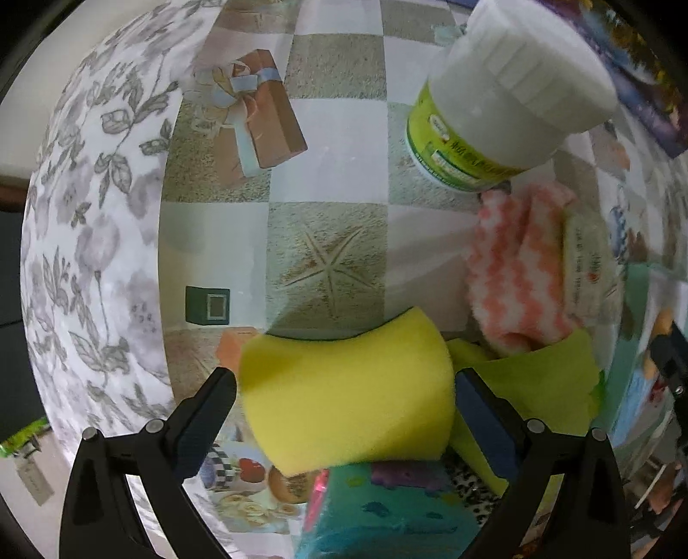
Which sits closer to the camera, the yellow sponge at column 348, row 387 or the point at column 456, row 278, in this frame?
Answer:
yellow sponge at column 348, row 387
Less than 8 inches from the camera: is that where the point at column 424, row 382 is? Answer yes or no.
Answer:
yes
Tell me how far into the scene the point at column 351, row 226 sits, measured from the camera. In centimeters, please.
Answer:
13.1
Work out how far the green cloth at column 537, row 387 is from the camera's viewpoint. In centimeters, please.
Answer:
9.4
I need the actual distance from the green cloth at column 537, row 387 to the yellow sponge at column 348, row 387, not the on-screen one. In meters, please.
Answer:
0.090
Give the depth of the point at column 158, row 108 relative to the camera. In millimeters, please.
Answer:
120
